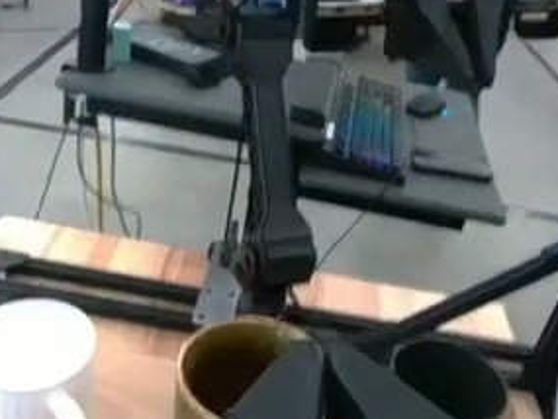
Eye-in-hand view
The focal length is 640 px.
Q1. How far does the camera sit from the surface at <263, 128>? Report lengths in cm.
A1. 74 centimeters or so.

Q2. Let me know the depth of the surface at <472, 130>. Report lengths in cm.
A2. About 143 centimeters.

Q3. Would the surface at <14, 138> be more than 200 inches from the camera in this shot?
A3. no

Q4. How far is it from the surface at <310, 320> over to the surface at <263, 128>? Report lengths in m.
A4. ~0.25 meters

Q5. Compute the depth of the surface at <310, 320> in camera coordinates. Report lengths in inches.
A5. It's about 32 inches away.

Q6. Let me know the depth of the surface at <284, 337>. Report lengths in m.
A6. Somewhere near 0.44 meters.

